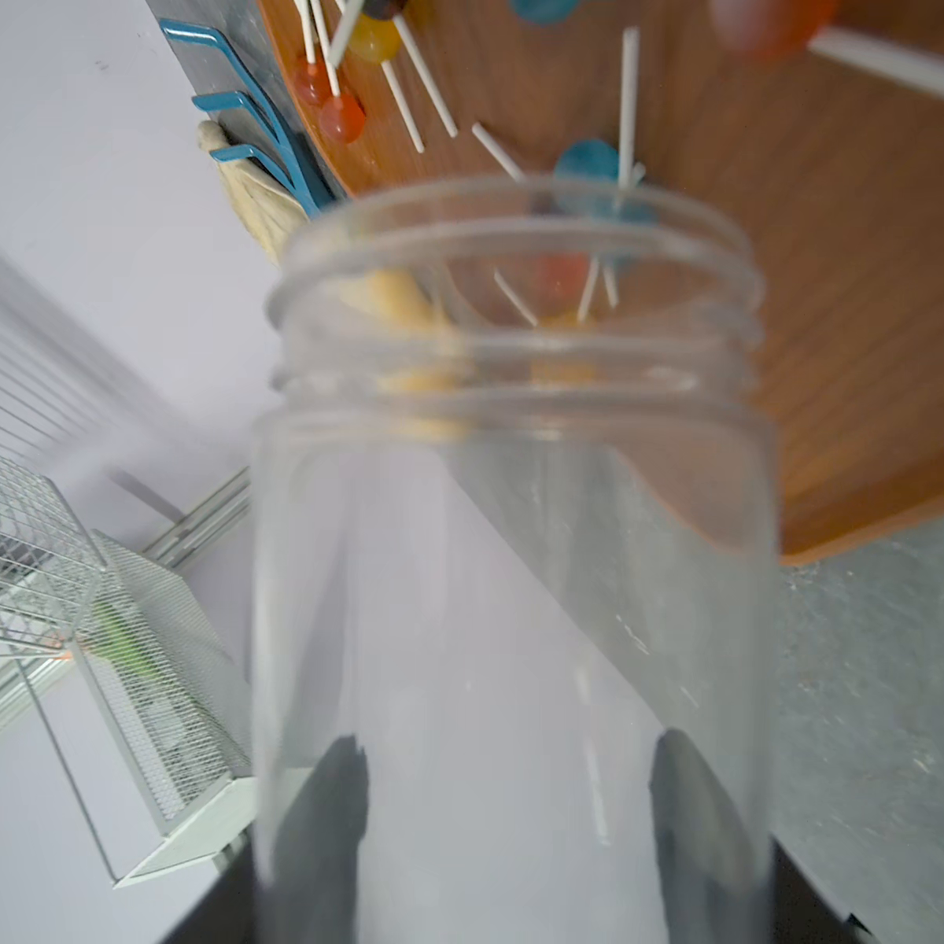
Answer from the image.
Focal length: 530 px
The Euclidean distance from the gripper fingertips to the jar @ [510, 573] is 6cm.
